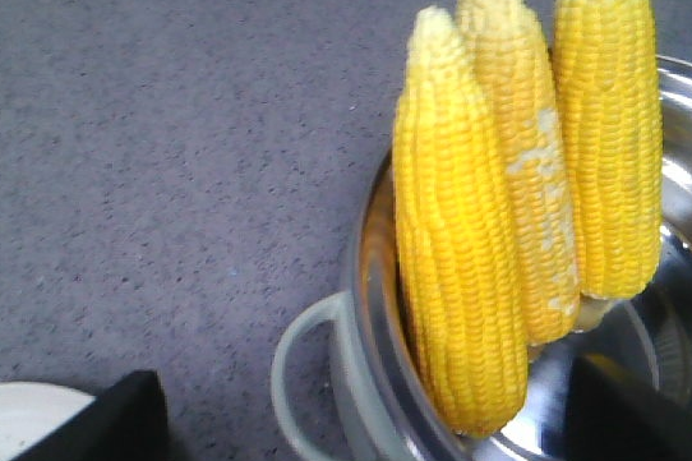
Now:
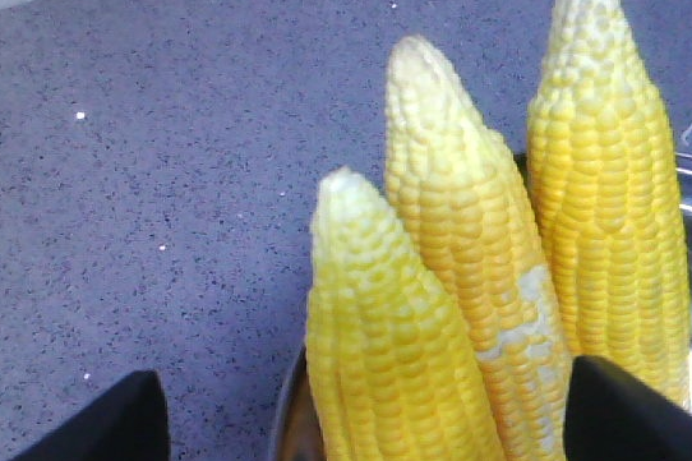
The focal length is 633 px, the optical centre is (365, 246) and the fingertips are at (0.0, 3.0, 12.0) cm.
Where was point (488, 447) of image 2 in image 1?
[505, 213]
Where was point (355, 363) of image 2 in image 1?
[427, 134]
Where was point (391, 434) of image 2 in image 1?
[444, 184]
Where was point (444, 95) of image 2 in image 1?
out of view
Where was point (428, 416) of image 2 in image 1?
[469, 174]
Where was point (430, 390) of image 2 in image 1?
[473, 155]
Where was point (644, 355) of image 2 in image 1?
[623, 192]
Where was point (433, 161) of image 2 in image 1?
[487, 20]
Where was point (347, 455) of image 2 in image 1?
[413, 205]
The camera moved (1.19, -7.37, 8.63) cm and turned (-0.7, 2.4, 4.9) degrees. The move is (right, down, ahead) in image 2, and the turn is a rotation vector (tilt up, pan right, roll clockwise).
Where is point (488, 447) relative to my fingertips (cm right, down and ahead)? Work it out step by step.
Match in image 1: (505, 213)
Lens distortion: small
Corrected for the turn = (505, 213) rotated by (0.7, -2.4, -4.9) degrees = (474, 195)
Parallax in y = 195 - 447 = -252 px
Pixels from centre = 195 - 246 = -51 px
Depth = (focal length * move down - pixels from centre * move ahead) / parallax = (633 * (-7.37) - (-51) * 8.63) / (-252) = (-4665.21 - (-440.13)) / (-252) = -4225.08 / (-252) = 16.8 cm
Right of the camera = (x - centre x) * depth / focal length = (488 - 365) * 16.8 / 633 = 3.3 cm
Down from the camera = (y - centre y) * depth / focal length = (447 - 246) * 16.8 / 633 = 5.3 cm
Offset = (right, down, depth) - fingertips = (3.3, 5.3, 16.8) - (0.0, 3.0, 12.0) = (3.3, 2.3, 4.8) cm
Between the fingers? no
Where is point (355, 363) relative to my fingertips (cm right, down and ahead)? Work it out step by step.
Match in image 1: (427, 134)
Lens distortion: small
Corrected for the turn = (427, 134) rotated by (0.7, -2.4, -4.9) degrees = (390, 123)
Parallax in y = 123 - 363 = -240 px
Pixels from centre = 123 - 246 = -123 px
Depth = (focal length * move down - pixels from centre * move ahead) / parallax = (633 * (-7.37) - (-123) * 8.63) / (-240) = (-4665.21 - (-1061.49)) / (-240) = -3603.72 / (-240) = 15.0 cm
Right of the camera = (x - centre x) * depth / focal length = (355 - 365) * 15.0 / 633 = -0.2 cm
Down from the camera = (y - centre y) * depth / focal length = (363 - 246) * 15.0 / 633 = 2.8 cm
Offset = (right, down, depth) - fingertips = (-0.2, 2.8, 15.0) - (0.0, 3.0, 12.0) = (-0.2, -0.2, 3.0) cm
Between the fingers? no
